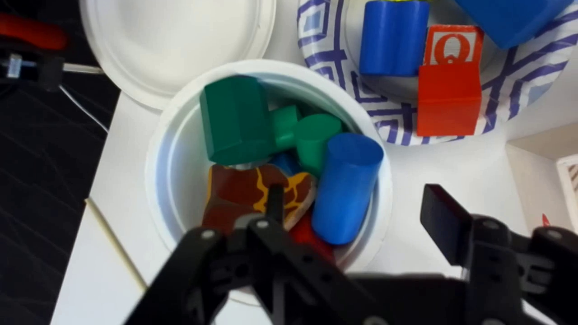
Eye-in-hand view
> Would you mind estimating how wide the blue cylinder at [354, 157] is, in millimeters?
Maybe 29mm.
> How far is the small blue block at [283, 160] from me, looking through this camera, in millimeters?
About 220mm from the camera.
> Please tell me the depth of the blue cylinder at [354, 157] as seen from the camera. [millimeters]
Approximately 167mm.
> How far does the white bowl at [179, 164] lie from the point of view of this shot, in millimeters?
Estimated at 230mm.
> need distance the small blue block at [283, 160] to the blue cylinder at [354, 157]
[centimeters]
Around 6.4cm, point to point.
